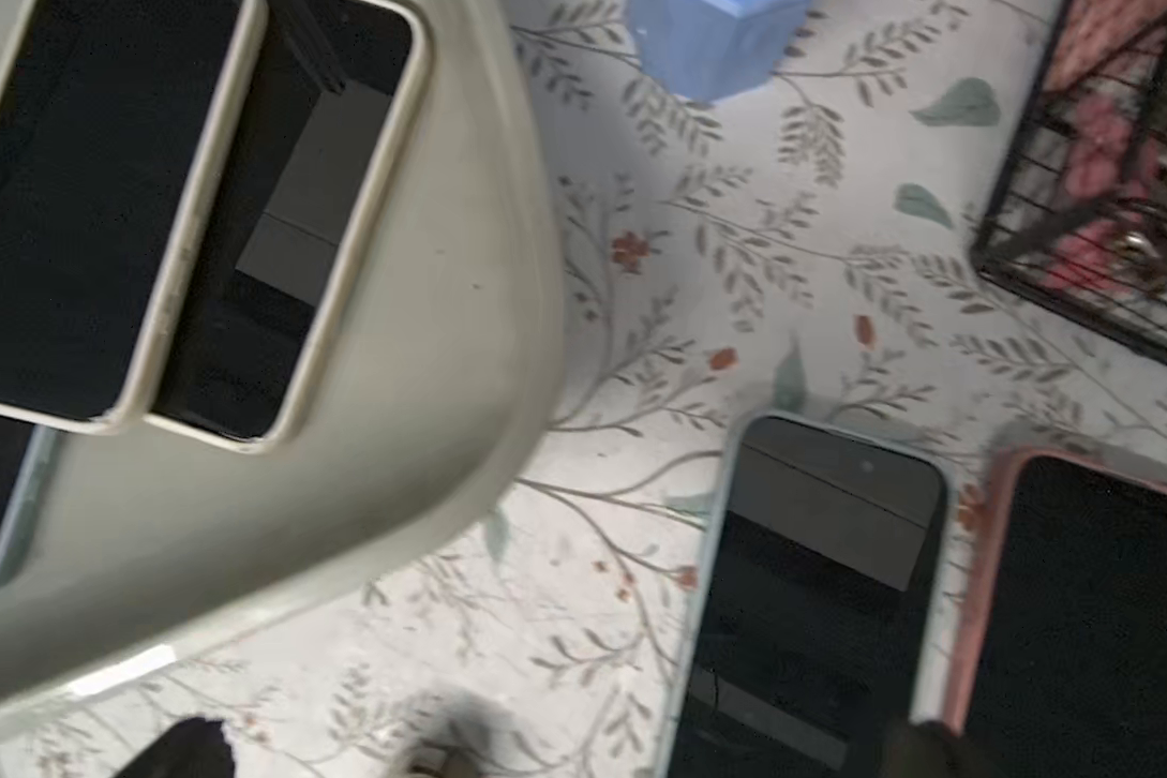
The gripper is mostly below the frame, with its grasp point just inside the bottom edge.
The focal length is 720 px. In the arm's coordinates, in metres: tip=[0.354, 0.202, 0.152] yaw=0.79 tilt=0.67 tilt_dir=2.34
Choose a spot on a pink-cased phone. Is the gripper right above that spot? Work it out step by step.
Pink-cased phone: at (1017, 459)
Going straight down, the gripper lands at: (571, 614)
Gap right in the picture ≈ 0.147 m
Gap up in the picture ≈ 0.047 m
Picture right, in the arm's axes = (cos(yaw), sin(yaw)) = (cos(0.79), sin(0.79)) = (0.704, 0.710)
Picture up, in the arm's axes = (-sin(yaw), cos(yaw)) = (-0.710, 0.704)
Move = gap right · picture right + gap up · picture up = 0.147 · (0.704, 0.710) + 0.047 · (-0.710, 0.704) = (0.070, 0.137) m
Target = tip + move = (0.354, 0.202) + (0.070, 0.137) = (0.424, 0.339) m
Distance to move = √(0.070² + 0.137²) = 0.154 m
Lined up (within 0.02 m)? 0.154 ≥ 0.02, so no
